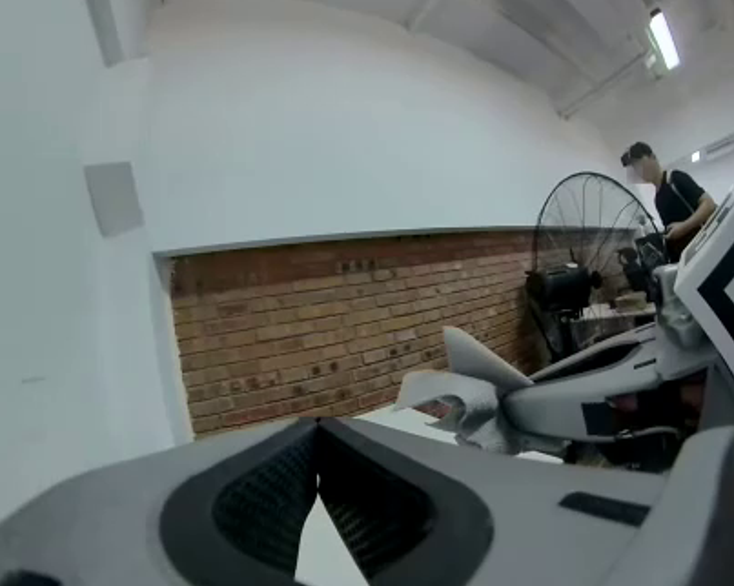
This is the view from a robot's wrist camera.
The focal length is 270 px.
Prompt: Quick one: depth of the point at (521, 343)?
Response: 168.2 cm

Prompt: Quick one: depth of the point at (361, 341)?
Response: 118.4 cm

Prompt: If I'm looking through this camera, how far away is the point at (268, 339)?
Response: 100.7 cm

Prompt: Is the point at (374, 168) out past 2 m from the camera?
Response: no

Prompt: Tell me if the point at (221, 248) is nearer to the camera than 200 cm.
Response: yes

